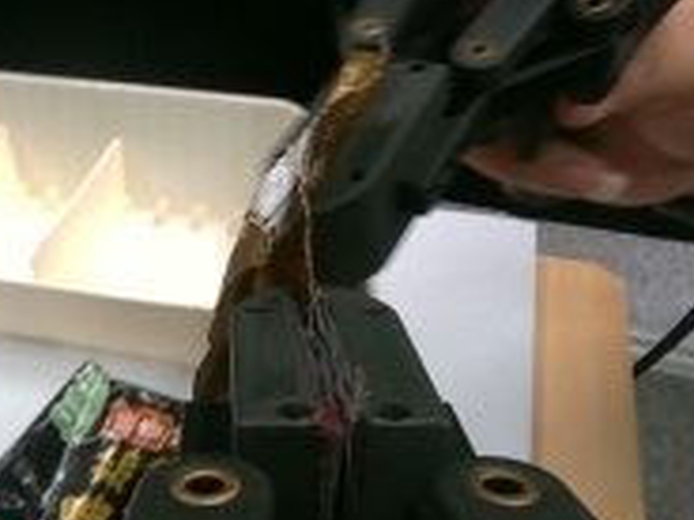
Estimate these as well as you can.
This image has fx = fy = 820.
Please compare the packet near (x=288, y=227) and pixel (x=47, y=374) and say which is nearer to the camera.
A) pixel (x=47, y=374) B) the packet near (x=288, y=227)
B
Check if pixel (x=473, y=352) is closer to camera than pixel (x=416, y=111).
A) Yes B) No
B
Is pixel (x=205, y=220) or pixel (x=631, y=9) the nearer one?
A) pixel (x=631, y=9) B) pixel (x=205, y=220)
A
Pixel (x=382, y=107): less than 0.1 meters from camera?
A) Yes B) No
B
How far does pixel (x=382, y=107) sit from the packet near (x=288, y=227)?
A) 0.069 meters B) 0.047 meters C) 0.033 meters D) 0.101 meters
C
How much is the distance from pixel (x=47, y=374) to pixel (x=631, y=9)?
A) 0.181 meters B) 0.667 meters C) 0.347 meters
C
